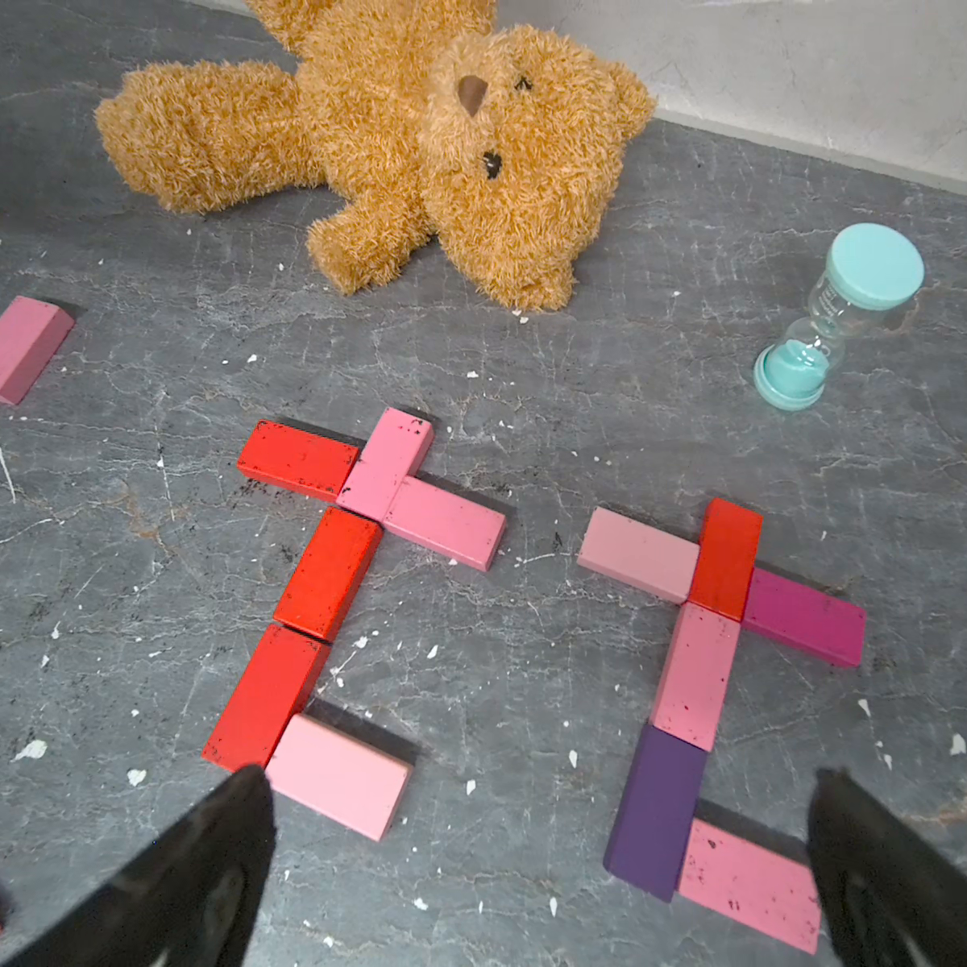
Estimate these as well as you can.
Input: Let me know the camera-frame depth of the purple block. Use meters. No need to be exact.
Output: 0.24
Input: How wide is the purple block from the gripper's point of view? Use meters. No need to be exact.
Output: 0.03
